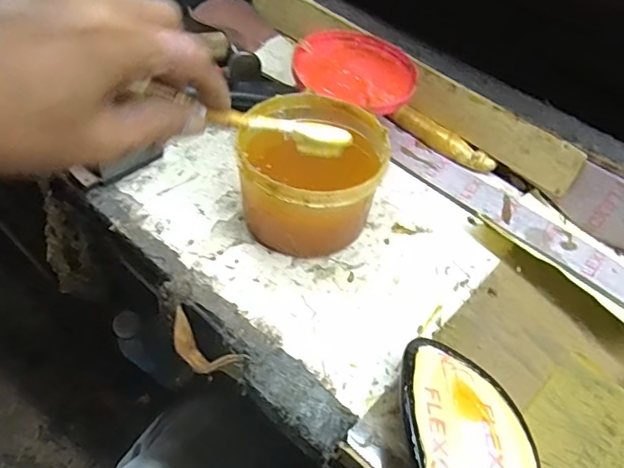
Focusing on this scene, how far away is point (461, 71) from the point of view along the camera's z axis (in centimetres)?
50.5

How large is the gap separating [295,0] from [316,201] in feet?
1.083

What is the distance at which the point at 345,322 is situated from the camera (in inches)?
15.79

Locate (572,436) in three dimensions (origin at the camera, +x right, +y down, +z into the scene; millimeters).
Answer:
(179, 139, 350)

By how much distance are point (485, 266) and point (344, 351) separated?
151 mm

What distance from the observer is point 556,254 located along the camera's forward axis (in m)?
0.448

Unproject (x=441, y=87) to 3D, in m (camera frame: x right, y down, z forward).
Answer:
(0.127, -0.143, 0.500)

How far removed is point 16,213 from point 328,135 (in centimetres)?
98.7

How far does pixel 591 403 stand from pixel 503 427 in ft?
0.283

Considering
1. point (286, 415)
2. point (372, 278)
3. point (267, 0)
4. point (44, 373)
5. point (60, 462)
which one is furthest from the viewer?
point (44, 373)

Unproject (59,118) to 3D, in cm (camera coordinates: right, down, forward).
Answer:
(-10.6, -4.8, 21.9)

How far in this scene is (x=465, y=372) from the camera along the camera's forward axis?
35.3cm

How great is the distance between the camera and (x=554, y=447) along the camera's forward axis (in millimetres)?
344

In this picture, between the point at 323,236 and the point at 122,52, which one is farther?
the point at 323,236

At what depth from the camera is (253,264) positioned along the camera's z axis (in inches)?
16.92

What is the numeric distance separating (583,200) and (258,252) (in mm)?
297

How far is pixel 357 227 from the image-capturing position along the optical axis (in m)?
0.444

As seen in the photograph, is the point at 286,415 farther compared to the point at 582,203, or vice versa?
the point at 582,203

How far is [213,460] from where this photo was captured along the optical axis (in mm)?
566

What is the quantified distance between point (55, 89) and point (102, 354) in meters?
1.042

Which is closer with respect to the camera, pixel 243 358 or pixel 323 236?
pixel 243 358

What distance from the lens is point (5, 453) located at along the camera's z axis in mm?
1007

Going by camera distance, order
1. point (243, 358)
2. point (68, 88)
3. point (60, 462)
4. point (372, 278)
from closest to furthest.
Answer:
point (68, 88) → point (243, 358) → point (372, 278) → point (60, 462)
